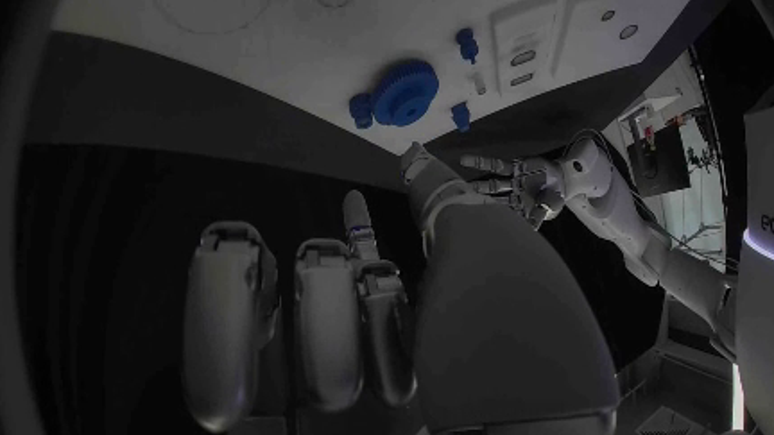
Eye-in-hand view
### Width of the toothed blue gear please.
6.0 cm

